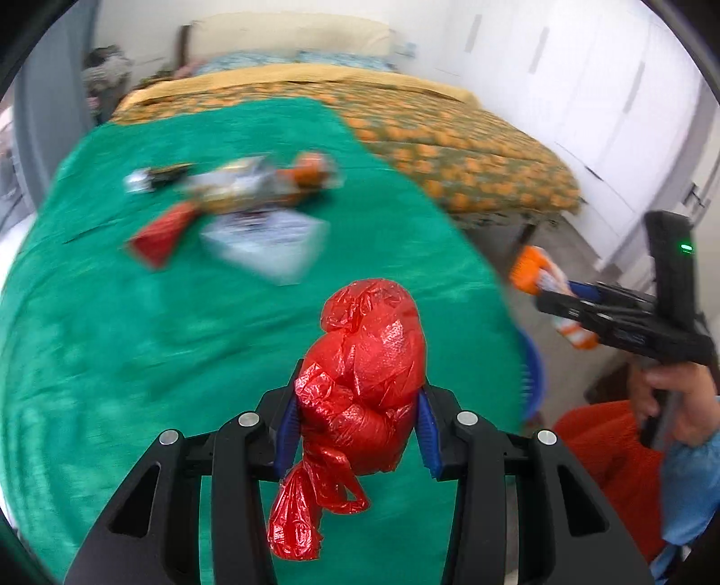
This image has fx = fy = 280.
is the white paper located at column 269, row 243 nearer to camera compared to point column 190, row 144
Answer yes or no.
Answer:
Yes
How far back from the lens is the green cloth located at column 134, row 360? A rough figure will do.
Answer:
Along the camera's viewing axis, the green cloth located at column 134, row 360 is 6 in out.
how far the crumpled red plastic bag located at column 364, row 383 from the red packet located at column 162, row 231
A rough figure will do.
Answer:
The direct distance between the crumpled red plastic bag located at column 364, row 383 and the red packet located at column 162, row 231 works out to 9 in.
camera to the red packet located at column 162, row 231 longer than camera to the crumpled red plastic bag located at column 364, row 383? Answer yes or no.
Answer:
Yes
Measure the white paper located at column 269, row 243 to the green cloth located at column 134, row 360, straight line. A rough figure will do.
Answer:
Measured in 3D, the distance from the white paper located at column 269, row 243 to the green cloth located at column 134, row 360 is 6 in.
